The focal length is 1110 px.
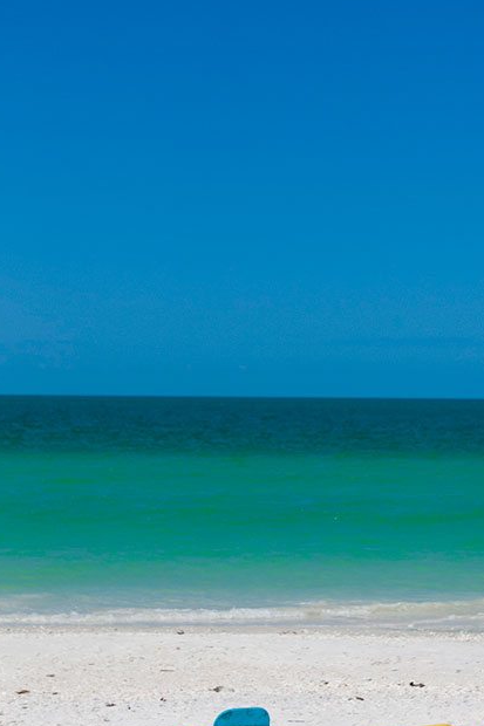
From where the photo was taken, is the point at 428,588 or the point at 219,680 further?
the point at 428,588

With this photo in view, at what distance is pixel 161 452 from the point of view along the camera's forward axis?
2134 inches

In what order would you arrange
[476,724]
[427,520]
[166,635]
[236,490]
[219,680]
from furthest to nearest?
1. [236,490]
2. [427,520]
3. [166,635]
4. [219,680]
5. [476,724]

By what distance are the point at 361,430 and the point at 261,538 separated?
5544 cm

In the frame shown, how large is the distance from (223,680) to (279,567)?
9189 mm

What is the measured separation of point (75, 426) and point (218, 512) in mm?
51358

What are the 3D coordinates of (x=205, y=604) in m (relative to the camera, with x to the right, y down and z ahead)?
(-0.56, 3.73, 17.08)

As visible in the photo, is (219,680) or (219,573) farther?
(219,573)

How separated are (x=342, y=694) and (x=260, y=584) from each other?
829 centimetres

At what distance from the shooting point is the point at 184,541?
927 inches

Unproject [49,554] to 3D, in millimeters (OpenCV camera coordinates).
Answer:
(-3754, 3760, 21720)

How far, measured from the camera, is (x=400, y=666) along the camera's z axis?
12.5m

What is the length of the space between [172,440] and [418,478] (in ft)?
83.4

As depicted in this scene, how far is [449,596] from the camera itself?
709 inches

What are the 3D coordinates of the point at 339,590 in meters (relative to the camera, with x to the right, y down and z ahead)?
(1.60, 3.76, 18.25)

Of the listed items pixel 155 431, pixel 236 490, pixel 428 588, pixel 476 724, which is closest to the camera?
pixel 476 724

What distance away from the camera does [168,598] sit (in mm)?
17438

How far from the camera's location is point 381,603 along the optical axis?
17279mm

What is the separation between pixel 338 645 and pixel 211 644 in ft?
5.20

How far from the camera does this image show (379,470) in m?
45.0

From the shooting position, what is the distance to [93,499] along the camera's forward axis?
32.6 m

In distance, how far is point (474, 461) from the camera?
1972 inches
